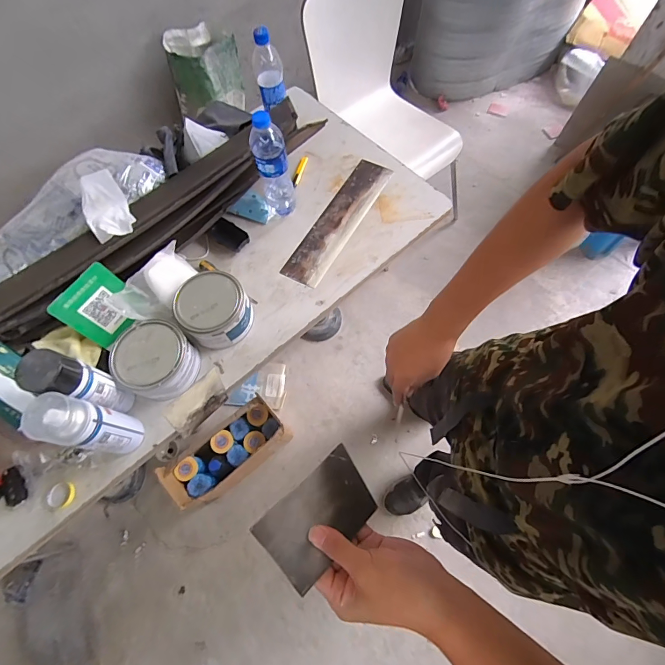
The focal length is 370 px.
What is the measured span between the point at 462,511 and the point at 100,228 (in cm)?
82.3

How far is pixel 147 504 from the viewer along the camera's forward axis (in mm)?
1274

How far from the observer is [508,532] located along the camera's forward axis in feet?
1.486

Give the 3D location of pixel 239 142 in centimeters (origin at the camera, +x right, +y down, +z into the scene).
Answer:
(-20.6, -42.1, 82.1)

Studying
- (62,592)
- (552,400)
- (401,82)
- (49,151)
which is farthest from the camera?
(401,82)

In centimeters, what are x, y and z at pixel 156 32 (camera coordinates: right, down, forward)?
(-61.6, -105.0, 129.9)

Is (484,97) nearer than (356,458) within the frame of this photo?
No

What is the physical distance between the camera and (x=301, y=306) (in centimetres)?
75.8

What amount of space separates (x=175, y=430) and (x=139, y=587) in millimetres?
867

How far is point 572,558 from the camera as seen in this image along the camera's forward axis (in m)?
0.328

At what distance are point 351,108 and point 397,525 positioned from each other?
148.3cm

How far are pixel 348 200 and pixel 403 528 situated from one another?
3.398 feet

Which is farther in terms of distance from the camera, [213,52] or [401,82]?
[401,82]

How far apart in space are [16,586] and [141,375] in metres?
1.130

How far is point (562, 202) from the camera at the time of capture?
351 millimetres

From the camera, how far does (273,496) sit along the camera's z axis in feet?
4.094

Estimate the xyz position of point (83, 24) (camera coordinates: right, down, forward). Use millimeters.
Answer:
(-810, -1001, 1202)

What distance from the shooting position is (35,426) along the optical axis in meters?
0.500

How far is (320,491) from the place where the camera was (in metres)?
0.384

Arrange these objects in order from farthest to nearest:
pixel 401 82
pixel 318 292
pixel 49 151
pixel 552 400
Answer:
pixel 401 82
pixel 49 151
pixel 318 292
pixel 552 400

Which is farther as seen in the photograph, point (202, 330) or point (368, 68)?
point (368, 68)

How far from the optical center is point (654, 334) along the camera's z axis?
253 mm

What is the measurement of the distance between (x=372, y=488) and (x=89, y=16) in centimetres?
180.0
